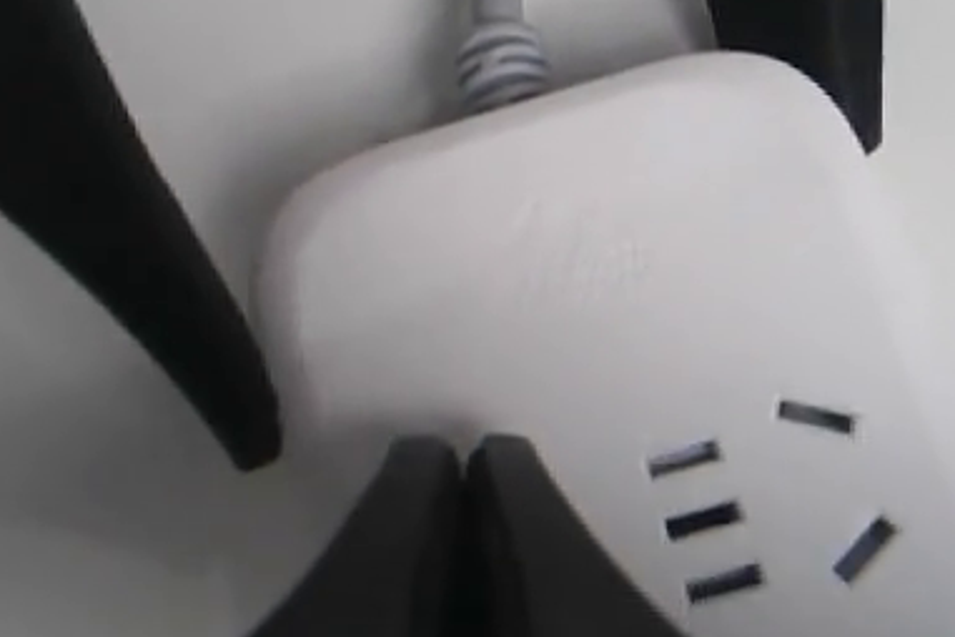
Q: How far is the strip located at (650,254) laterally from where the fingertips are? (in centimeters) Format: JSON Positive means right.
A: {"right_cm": 1.9}
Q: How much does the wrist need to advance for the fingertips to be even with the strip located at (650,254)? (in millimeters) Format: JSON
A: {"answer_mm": 12}
